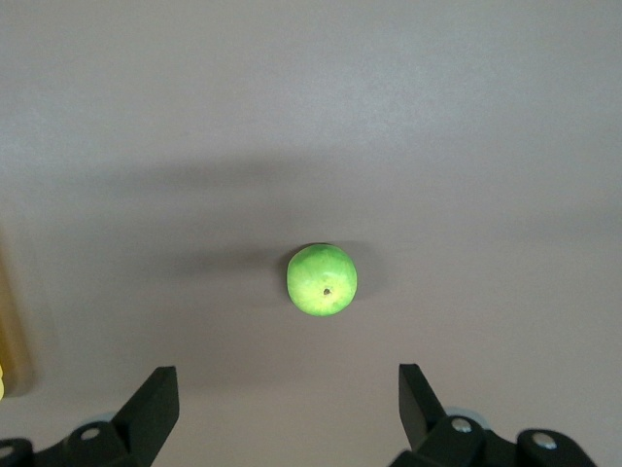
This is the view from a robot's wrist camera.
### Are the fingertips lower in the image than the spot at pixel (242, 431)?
No.

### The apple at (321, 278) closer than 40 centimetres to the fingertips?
Yes.

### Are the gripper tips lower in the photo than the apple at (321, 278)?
Yes.

